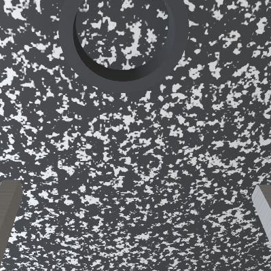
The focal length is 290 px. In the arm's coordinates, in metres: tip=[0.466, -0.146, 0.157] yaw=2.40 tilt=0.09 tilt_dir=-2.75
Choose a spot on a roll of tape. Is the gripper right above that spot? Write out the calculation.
Roll of tape: at (142, 72)
Spot straight below the gripper: (120, 50)
Gap right in the image ≈ 0.018 m
Gap up in the image ≈ -0.014 m
Image right, in the arm's axes = (cos(yaw), sin(yaw)) = (cos(2.40), sin(2.40)) = (-0.737, 0.675)
Image up, in the arm's axes = (-sin(yaw), cos(yaw)) = (-0.675, -0.737)
Move = gap right * image right + gap up * image up = 0.018 * (-0.737, 0.675) + (-0.014) * (-0.675, -0.737) = (-0.004, 0.022) m
New position = tip + move = (0.466, -0.146) + (-0.004, 0.022) = (0.462, -0.124) m
Distance to move = sqrt((-0.004)^2 + 0.022^2) = 0.022 m
Lined up (within 0.02 m)? 0.022 >= 0.02, so no
